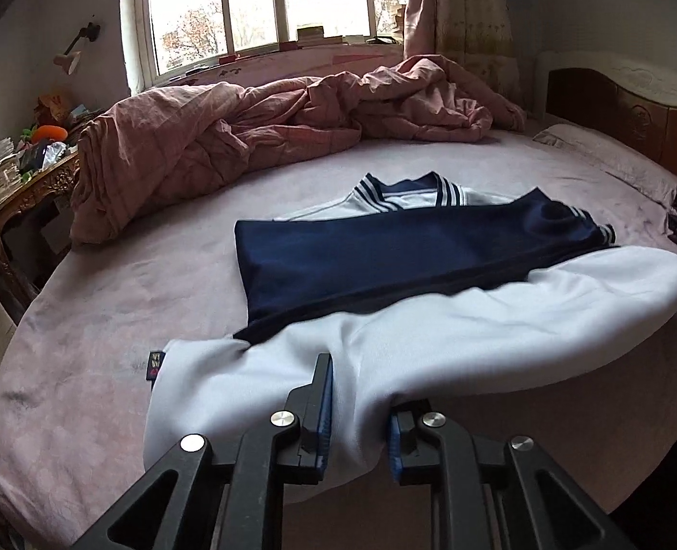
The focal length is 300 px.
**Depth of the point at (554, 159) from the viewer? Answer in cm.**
68.4 centimetres

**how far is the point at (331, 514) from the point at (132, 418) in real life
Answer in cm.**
18.7 centimetres

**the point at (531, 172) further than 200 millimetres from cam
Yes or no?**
yes

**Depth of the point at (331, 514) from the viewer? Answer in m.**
0.138 metres

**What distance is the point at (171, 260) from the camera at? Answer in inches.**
15.3 inches

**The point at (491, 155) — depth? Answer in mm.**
674 millimetres

